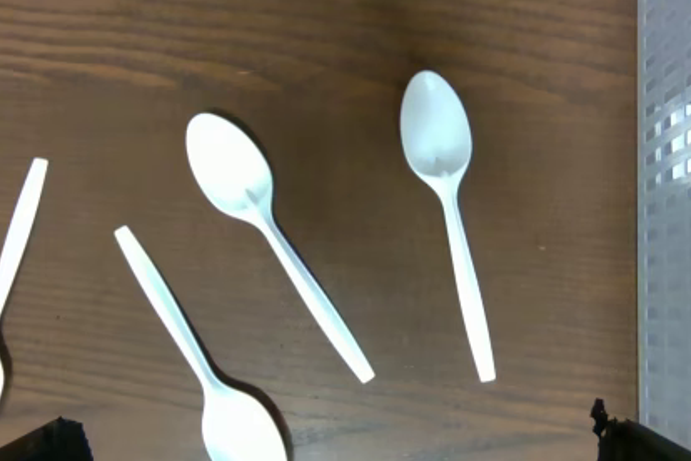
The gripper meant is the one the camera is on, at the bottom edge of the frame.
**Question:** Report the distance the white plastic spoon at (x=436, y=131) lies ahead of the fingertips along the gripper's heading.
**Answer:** 224 mm.

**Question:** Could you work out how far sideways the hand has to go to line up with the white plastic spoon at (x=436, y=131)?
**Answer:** Right 53 mm.

